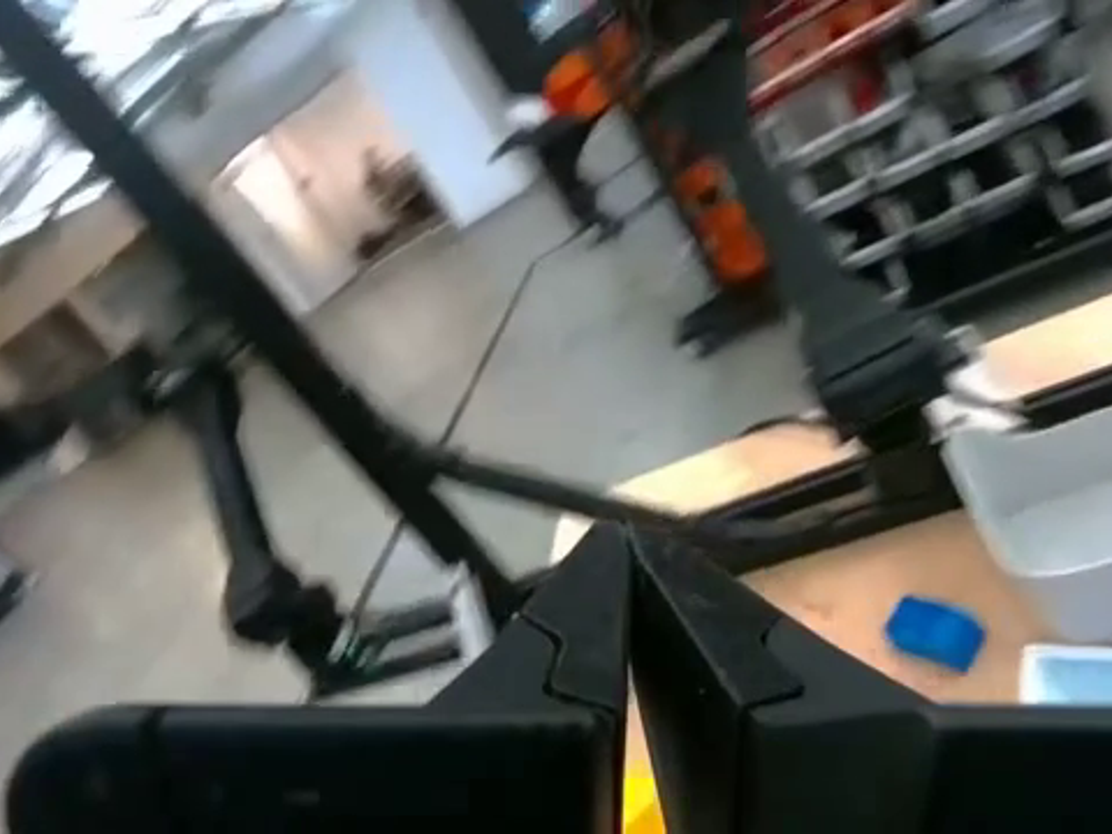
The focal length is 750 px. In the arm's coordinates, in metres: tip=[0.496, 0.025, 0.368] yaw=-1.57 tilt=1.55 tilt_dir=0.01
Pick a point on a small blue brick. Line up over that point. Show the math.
Small blue brick: at (937, 633)
Where the gripper would land: below the picture
Gap right in the picture ≈ 0.073 m
Gap up in the picture ≈ 0.274 m
Picture right, in the arm's axes = (cos(yaw), sin(yaw)) = (cos(-1.57), sin(-1.57)) = (0.001, -1.000)
Picture up, in the arm's axes = (-sin(yaw), cos(yaw)) = (1.000, 0.001)
Move = gap right * picture right + gap up * picture up = 0.073 * (0.001, -1.000) + 0.274 * (1.000, 0.001) = (0.274, -0.073) m
Target = tip + move = (0.496, 0.025) + (0.274, -0.073) = (0.770, -0.048) m
Distance to move = sqrt(0.274^2 + (-0.073)^2) = 0.284 m
Lined up before the move (within 0.02 m)? 0.284 >= 0.02, so no
